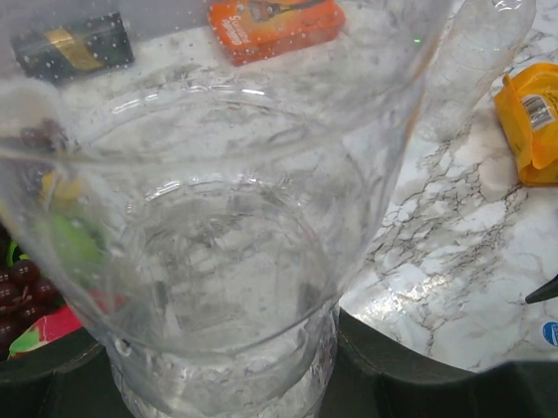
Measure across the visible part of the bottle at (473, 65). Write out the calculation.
Actual span ≈ 6.4 cm
Edges: (440, 47), (495, 78)
Apparent span = √((495 − 440)² + (78 − 47)²) = 63 px
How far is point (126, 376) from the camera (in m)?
0.098
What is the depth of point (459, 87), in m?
0.414
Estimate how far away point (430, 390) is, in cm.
4.3
